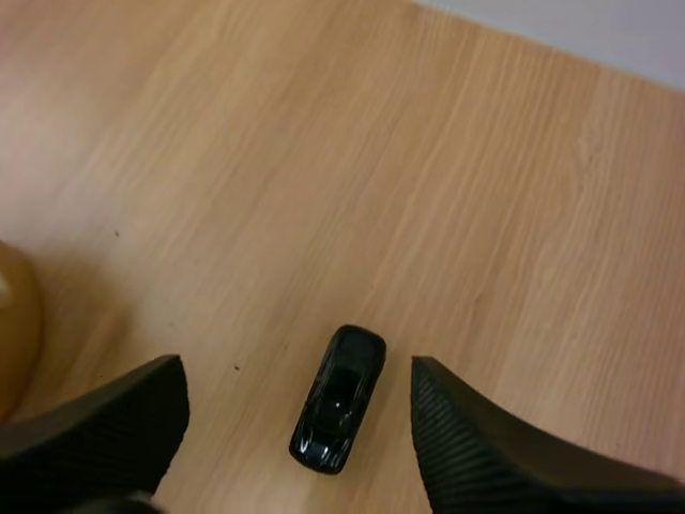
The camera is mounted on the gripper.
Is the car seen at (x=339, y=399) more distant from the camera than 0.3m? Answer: no
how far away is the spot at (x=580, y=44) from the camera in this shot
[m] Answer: Close to 0.264m.
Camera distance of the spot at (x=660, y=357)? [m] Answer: It's roughly 0.212m from the lens.
